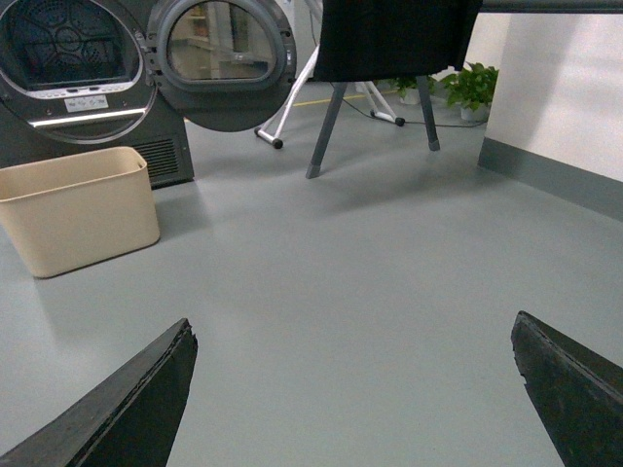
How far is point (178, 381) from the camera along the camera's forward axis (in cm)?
8.9

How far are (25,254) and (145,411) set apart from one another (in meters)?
1.108

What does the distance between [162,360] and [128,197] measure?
1.050 metres

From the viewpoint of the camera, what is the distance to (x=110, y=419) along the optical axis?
0.066 metres

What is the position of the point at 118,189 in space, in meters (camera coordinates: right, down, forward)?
(-0.501, -0.127, 0.997)

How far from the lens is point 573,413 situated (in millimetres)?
79

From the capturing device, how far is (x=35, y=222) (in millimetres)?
923

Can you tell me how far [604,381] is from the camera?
72mm

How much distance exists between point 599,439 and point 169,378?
0.285 ft

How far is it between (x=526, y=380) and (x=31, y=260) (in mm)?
1150

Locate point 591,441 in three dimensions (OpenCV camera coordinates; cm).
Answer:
(5.5, 4.0, 7.5)

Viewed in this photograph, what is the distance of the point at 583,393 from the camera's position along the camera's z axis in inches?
2.97

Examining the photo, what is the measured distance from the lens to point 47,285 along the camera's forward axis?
0.970m

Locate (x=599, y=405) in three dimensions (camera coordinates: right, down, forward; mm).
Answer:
(54, 31, 72)

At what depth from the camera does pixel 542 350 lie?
86mm

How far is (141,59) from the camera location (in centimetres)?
119.2
